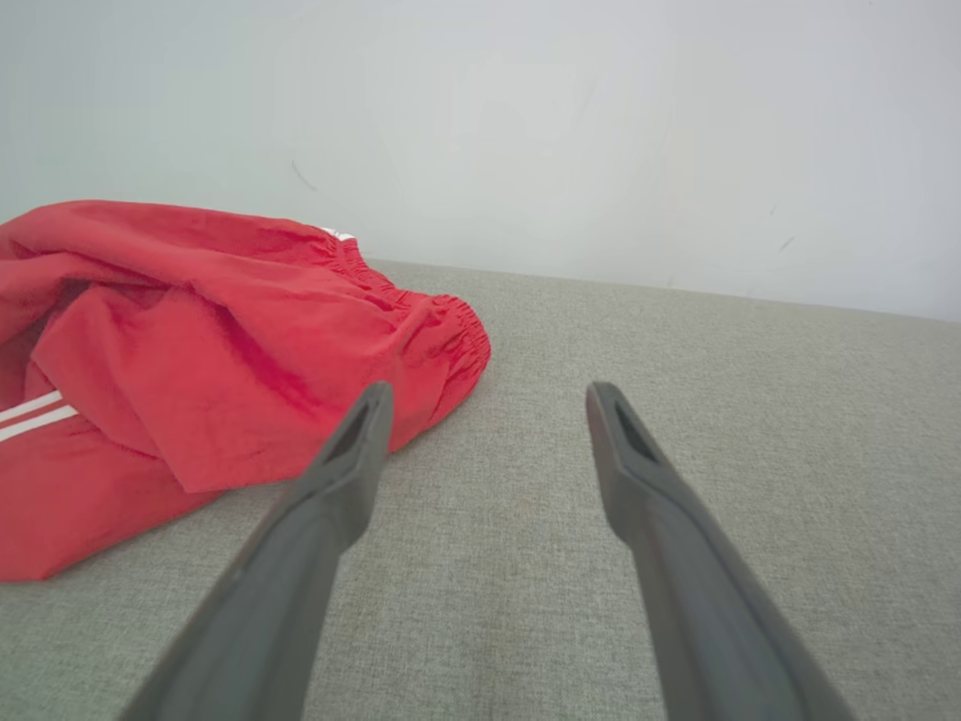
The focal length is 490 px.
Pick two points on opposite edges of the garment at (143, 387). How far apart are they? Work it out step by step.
Physical span ≈ 14.6 cm
Edge pixels: (76, 201), (189, 511)
Apparent span = sqrt((189 - 76)^2 + (511 - 201)^2) = 330 px
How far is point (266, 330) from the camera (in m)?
0.188
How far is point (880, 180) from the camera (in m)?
0.494
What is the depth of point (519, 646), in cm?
18.0
